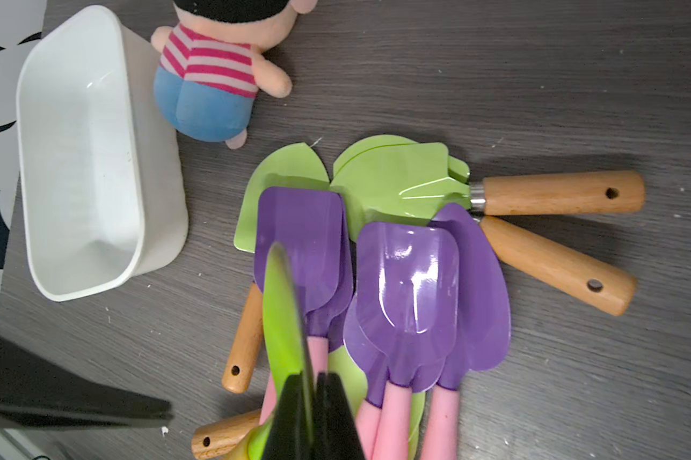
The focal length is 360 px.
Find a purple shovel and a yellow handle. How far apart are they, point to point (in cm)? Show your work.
Purple shovel: at (405, 307), depth ≈ 24.4 cm
Yellow handle: at (577, 193), depth ≈ 20.6 cm
Gap across the image ≈ 11.5 cm
Depth gap = 24.4 − 20.6 = 3.8 cm
Distance = √(gap across the image² + depth gap²) = √(11.5² + 3.8²) = 12.1 cm
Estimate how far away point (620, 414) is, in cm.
20.8
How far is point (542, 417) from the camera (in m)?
0.22
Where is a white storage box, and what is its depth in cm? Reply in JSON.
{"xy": [101, 168], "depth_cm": 42.0}
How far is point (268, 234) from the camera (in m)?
0.28
